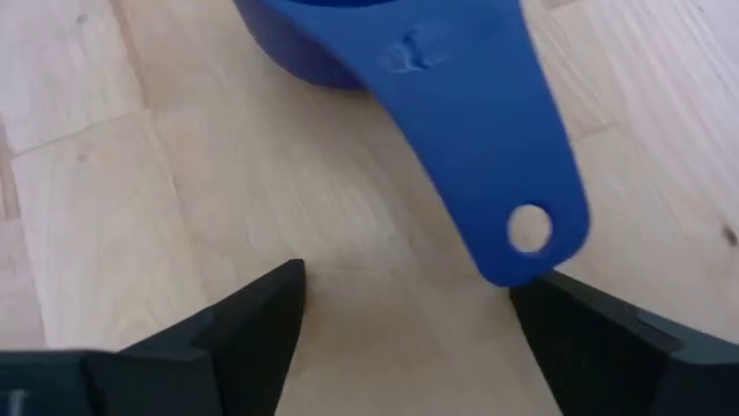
Question: Please give distance of point (344, 384) from point (373, 259).
(A) 0.7 inches (B) 1.3 inches
Answer: (B)

Question: What's the distance from my viewpoint to point (344, 384)?
(A) 0.9 inches (B) 3.7 inches (C) 1.8 inches
Answer: (B)

Question: How far off is point (373, 259) from whoever took this picture?
(A) 1.4 inches (B) 2.4 inches (C) 6.6 inches (D) 4.0 inches
Answer: (D)

Question: What depth would a depth sensor at the camera report for point (231, 201)?
(A) 2.3 inches (B) 1.3 inches (C) 4.0 inches (D) 7.2 inches
Answer: (C)

